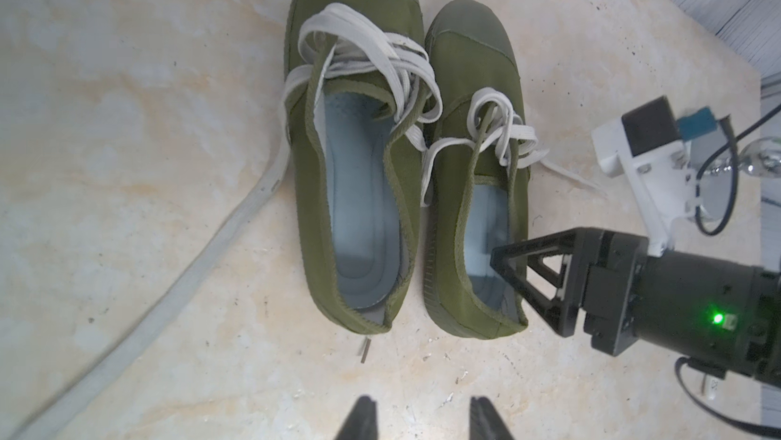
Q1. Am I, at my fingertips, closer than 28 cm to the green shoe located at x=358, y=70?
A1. yes

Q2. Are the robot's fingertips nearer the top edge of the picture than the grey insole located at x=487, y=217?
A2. no

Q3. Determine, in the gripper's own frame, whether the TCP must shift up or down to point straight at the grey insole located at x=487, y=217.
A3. down

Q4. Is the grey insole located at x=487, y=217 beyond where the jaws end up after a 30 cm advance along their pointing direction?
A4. no

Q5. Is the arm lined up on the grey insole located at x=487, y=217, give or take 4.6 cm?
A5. no

